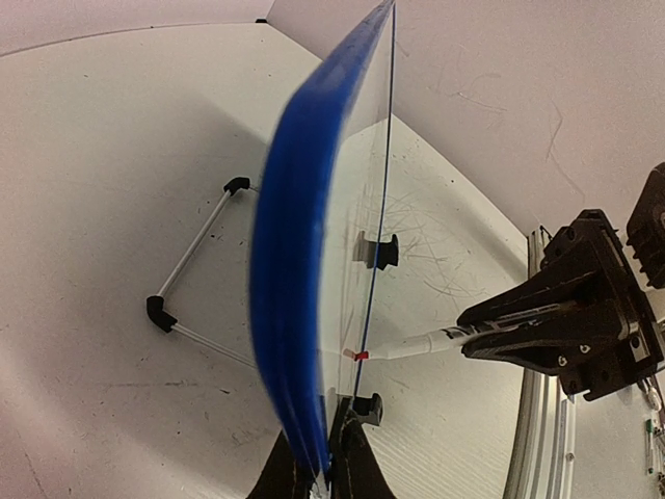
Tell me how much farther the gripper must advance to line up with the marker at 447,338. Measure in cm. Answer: 6cm
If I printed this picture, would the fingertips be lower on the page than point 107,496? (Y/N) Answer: N
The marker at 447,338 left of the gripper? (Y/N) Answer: N
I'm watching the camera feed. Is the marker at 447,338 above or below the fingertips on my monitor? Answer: above
